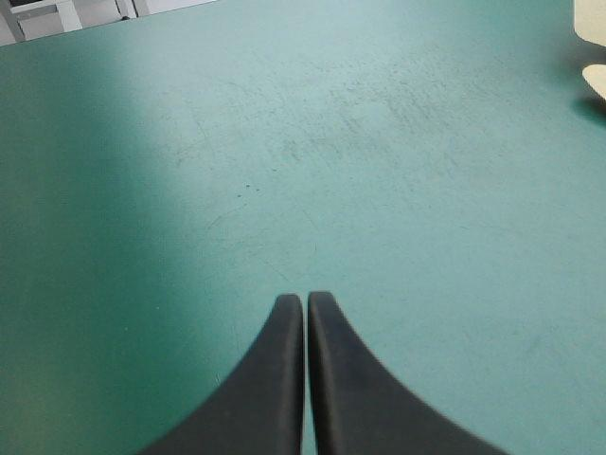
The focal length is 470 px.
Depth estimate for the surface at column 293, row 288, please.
329 millimeters
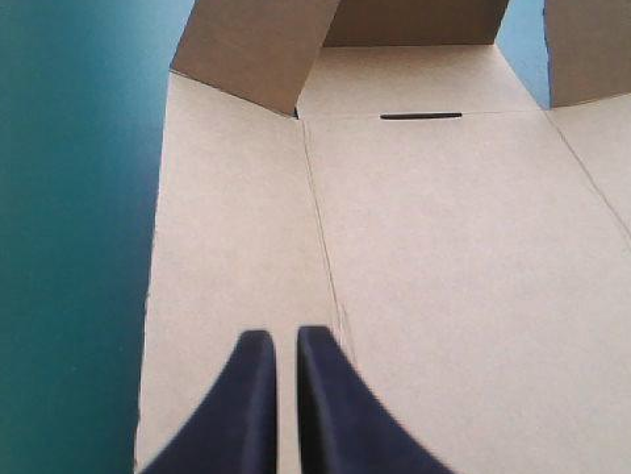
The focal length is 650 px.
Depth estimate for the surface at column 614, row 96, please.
516 millimeters
